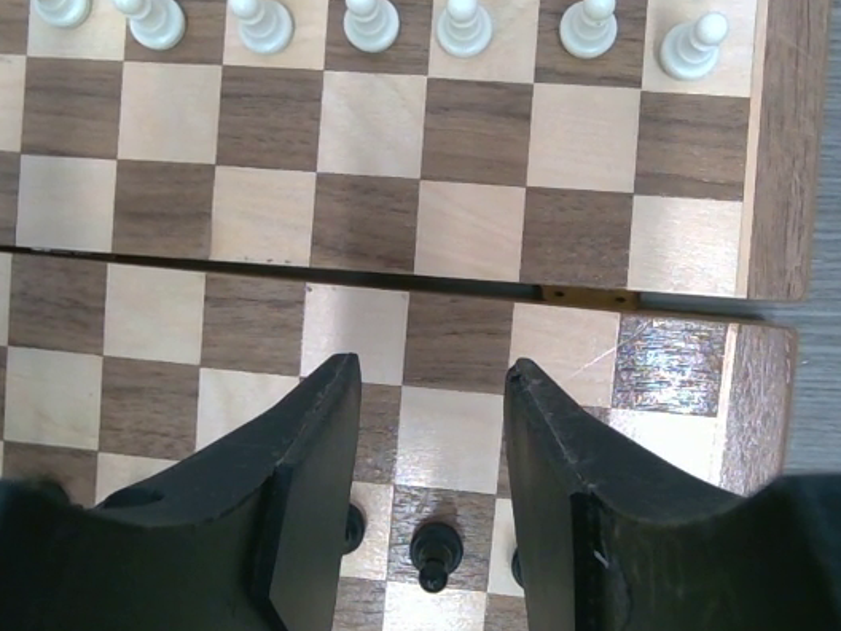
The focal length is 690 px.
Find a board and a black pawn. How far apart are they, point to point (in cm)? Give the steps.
Board: pixel (531, 166), depth ≈ 19.8 cm
Black pawn: pixel (437, 544), depth ≈ 19.8 cm
Offset in the image plane ≈ 11.2 cm
Depth offset = 19.8 - 19.8 = 0.0 cm
Straight-line distance = √(offset in the image plane² + depth offset²) = √(11.2² + 0.0²) = 11.2 cm
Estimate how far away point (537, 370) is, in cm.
13.4
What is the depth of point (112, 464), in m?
0.21
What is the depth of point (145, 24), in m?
0.20
